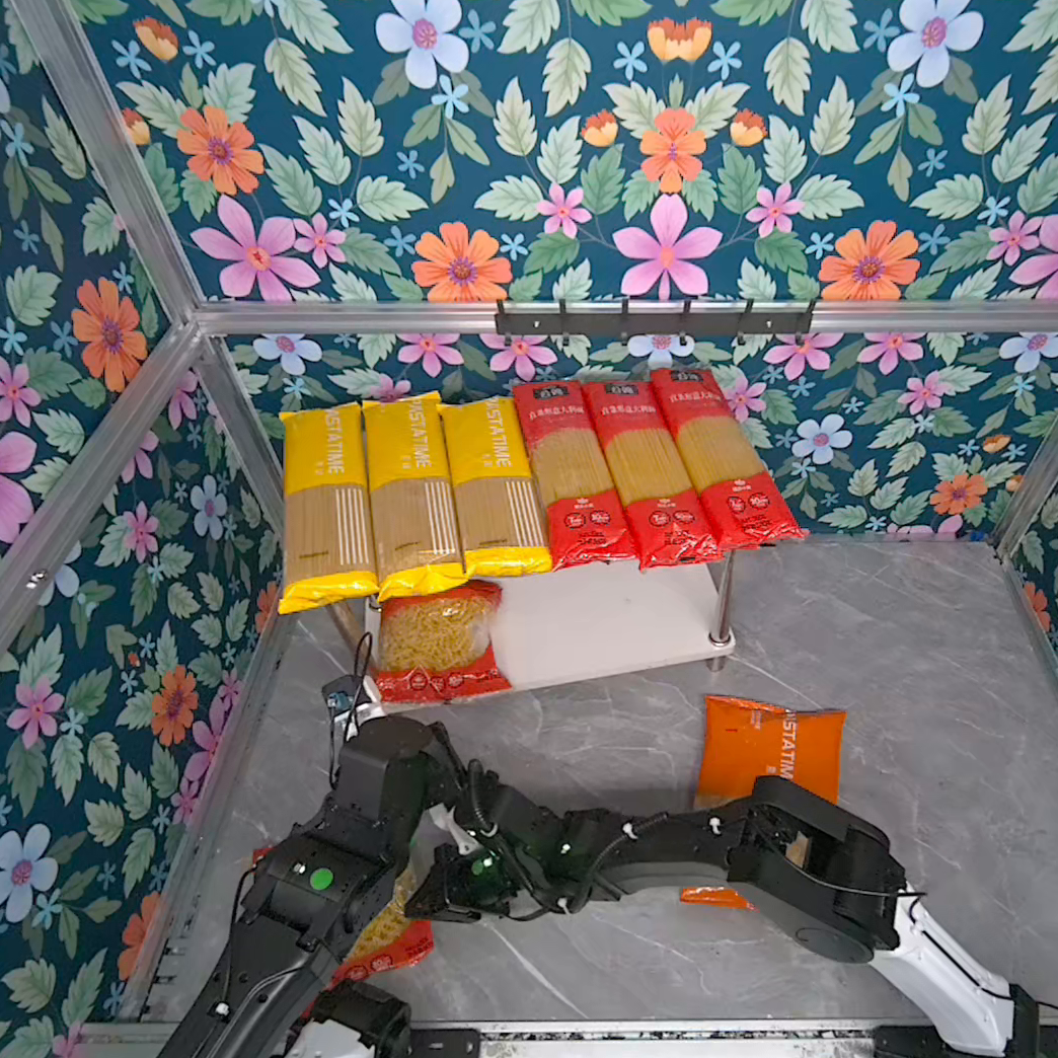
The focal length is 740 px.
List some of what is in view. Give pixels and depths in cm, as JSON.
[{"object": "white two-tier shelf", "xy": [556, 628], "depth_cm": 102.4}, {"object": "black hook rail", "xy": [561, 324], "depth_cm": 93.6}]
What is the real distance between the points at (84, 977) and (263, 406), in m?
0.749
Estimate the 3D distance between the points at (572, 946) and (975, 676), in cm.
67.1
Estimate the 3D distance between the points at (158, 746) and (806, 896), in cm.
81.1
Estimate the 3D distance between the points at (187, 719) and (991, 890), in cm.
104.0
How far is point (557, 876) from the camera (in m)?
0.713
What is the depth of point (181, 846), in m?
0.964
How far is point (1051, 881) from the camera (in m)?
0.880
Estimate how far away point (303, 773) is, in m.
0.975
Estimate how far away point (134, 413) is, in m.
0.821
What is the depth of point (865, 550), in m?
1.217
